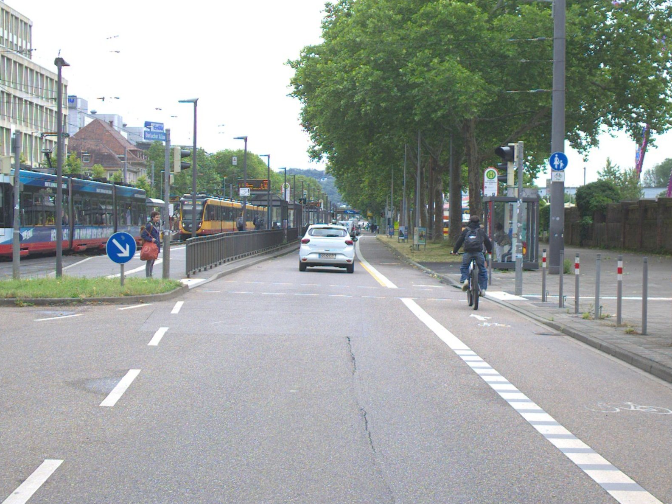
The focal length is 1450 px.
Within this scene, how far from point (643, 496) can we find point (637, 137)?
67560 millimetres

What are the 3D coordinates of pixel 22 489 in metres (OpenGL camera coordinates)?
(-1.83, -1.38, -8.47)

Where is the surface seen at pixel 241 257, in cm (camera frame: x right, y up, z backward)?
(-307, -16, -4738)

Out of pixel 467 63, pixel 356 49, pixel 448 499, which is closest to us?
pixel 448 499

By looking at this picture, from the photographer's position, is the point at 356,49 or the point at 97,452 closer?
the point at 97,452

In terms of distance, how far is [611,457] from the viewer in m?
10.4

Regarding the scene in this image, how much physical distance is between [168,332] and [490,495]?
1212 cm

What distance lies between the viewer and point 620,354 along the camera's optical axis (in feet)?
62.3

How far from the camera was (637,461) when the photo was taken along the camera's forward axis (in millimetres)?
10280

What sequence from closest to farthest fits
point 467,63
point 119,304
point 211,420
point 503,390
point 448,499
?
point 448,499 < point 211,420 < point 503,390 < point 119,304 < point 467,63

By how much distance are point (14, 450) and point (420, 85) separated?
53360 mm

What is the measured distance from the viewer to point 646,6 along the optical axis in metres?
62.5

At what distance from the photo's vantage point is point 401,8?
61010 mm

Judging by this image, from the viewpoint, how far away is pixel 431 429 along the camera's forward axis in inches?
463

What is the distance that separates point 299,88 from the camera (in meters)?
72.3

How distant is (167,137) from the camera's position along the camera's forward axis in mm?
32766

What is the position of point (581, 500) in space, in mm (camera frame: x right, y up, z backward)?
(1469, -1475, -8709)

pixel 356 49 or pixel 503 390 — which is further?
pixel 356 49

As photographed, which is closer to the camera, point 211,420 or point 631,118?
point 211,420

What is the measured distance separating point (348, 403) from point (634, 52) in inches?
2045

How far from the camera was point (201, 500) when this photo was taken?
832cm

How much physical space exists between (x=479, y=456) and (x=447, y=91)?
49.1m

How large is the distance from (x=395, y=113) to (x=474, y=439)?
2466 inches
